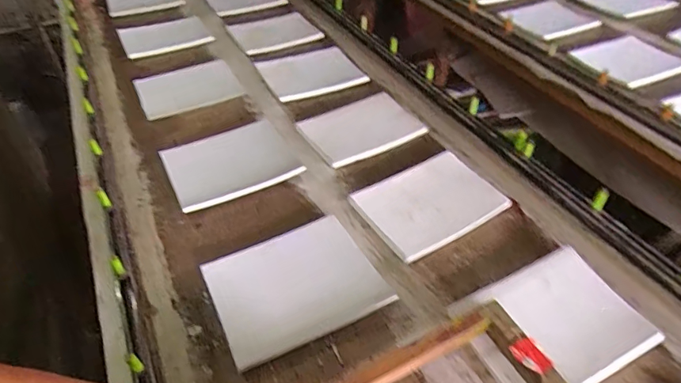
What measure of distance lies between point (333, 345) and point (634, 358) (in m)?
0.450

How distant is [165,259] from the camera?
0.822 meters

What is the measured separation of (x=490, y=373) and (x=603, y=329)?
0.638 ft

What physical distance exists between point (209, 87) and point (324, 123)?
0.327 meters

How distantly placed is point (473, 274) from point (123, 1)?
4.665ft

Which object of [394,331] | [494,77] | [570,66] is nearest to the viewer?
[394,331]

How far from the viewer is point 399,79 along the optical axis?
1224mm

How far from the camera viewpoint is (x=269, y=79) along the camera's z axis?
1.244 meters

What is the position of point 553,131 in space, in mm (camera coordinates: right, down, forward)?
(747, -210, 1583)

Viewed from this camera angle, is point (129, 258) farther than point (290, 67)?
No

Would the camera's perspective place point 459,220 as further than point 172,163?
No

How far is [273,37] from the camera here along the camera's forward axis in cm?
142.9

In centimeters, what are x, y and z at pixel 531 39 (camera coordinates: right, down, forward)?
(55.4, -43.9, 130.5)

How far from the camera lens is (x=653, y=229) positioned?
1340mm

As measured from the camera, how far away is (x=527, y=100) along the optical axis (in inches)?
63.69

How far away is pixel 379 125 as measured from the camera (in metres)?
1.095

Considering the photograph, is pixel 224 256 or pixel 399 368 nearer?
pixel 399 368

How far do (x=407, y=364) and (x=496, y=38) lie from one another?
1.086 metres

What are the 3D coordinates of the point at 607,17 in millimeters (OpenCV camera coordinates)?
(847, -553, 1428)

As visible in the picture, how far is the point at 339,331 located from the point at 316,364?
61mm

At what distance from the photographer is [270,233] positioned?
2.801 feet

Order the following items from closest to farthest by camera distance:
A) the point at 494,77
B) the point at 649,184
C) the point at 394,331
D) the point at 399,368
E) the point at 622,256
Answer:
the point at 399,368, the point at 394,331, the point at 622,256, the point at 649,184, the point at 494,77

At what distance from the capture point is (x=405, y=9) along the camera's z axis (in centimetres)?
189.7
